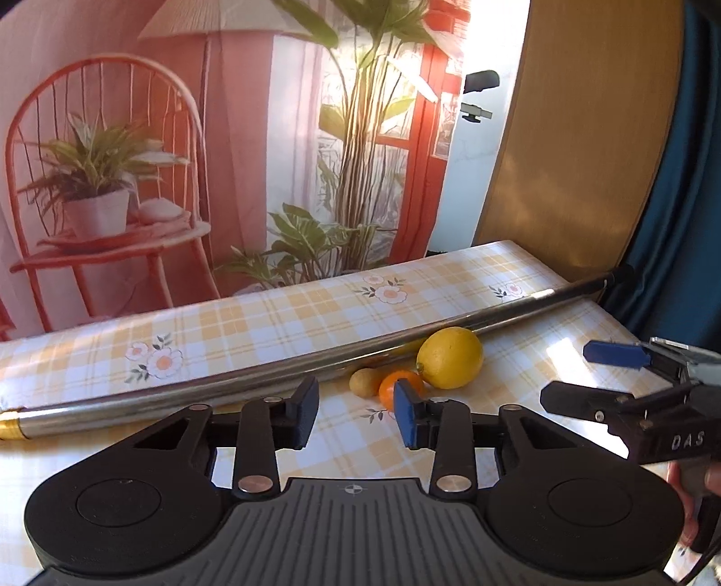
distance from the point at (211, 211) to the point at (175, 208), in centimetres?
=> My estimate is 7.0 centimetres.
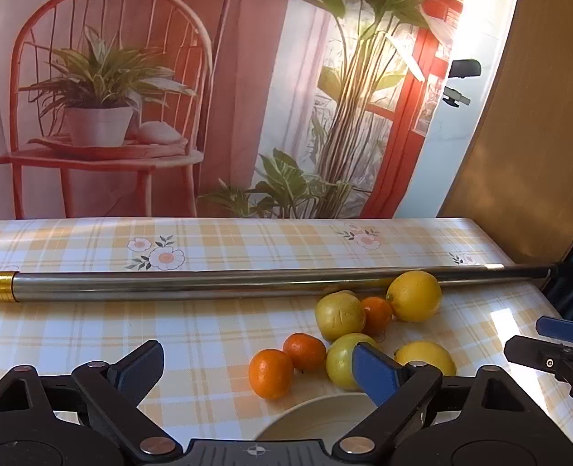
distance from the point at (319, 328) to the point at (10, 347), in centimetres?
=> My estimate is 28.9 centimetres.
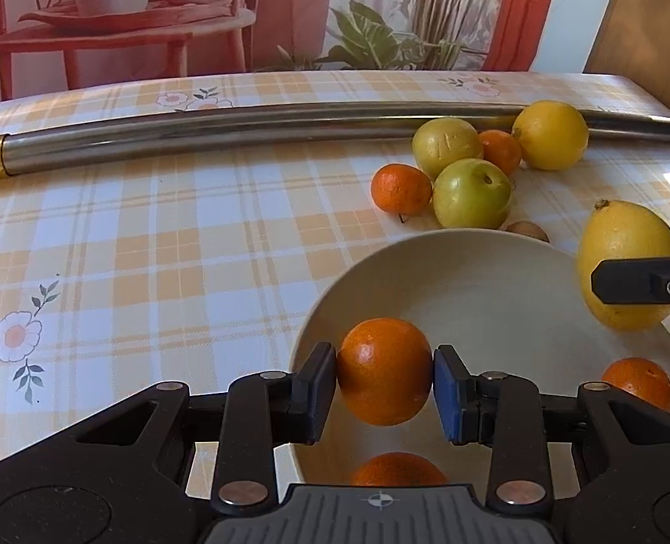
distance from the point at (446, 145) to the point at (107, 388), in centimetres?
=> My estimate is 23.3 centimetres.
